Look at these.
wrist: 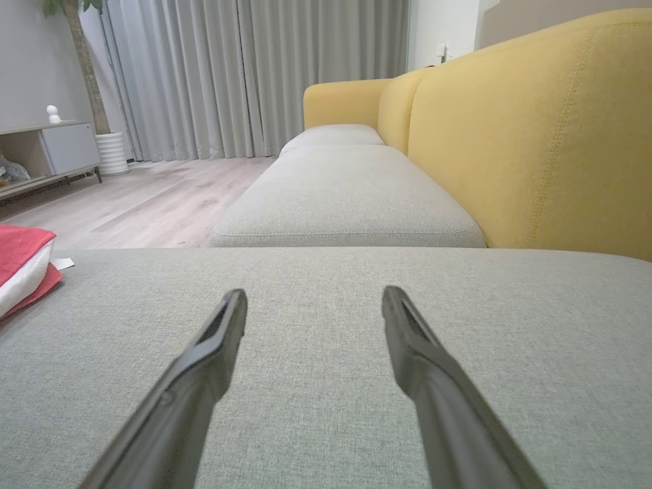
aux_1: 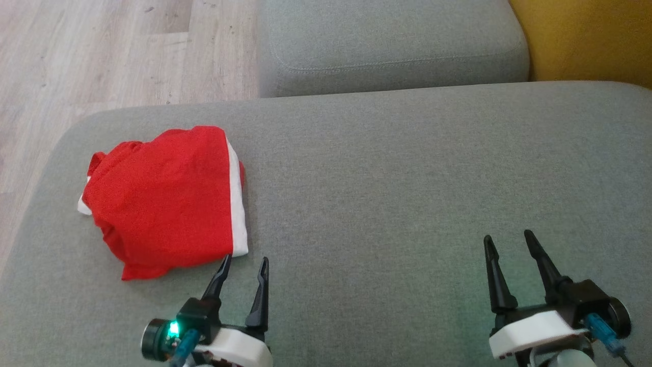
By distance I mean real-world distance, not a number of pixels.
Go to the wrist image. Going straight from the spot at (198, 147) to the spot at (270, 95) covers 3 ft.
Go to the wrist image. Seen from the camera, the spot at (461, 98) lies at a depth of 3 ft.
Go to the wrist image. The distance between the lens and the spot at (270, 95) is 11 ft.
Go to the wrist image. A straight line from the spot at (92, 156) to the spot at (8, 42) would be 3 ft long.
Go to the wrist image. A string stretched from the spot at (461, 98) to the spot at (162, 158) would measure 12 ft.
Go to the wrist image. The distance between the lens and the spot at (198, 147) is 12 ft.
